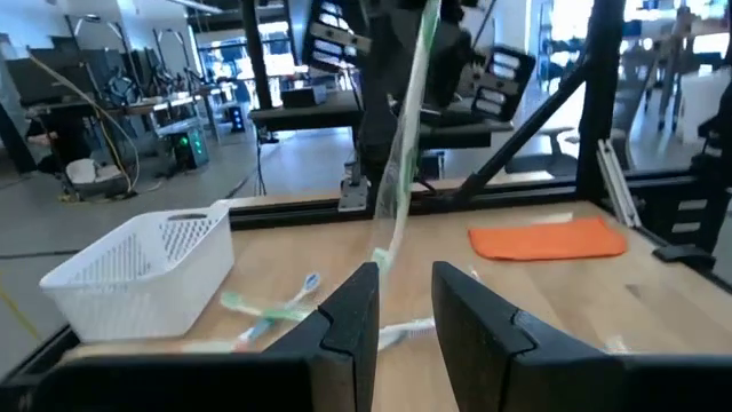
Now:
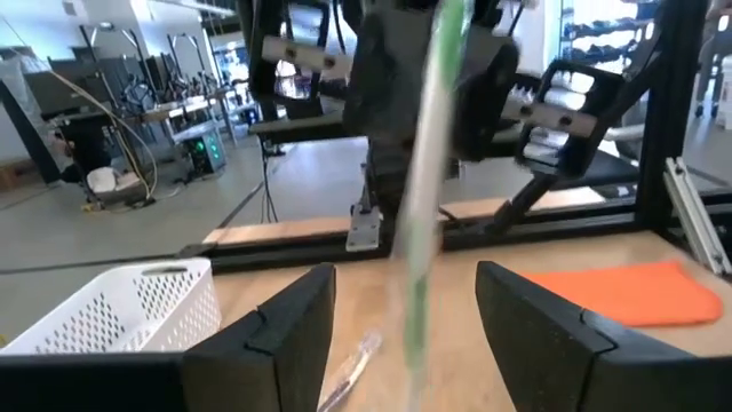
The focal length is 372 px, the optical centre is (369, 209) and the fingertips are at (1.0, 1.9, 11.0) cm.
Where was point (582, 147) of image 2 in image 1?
[511, 102]
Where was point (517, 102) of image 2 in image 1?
[470, 70]
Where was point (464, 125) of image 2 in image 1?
[436, 83]
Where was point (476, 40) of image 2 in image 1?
[443, 28]
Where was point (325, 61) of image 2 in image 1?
[351, 40]
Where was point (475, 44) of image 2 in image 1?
[442, 30]
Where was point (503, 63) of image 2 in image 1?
[461, 44]
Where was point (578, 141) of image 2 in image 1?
[508, 98]
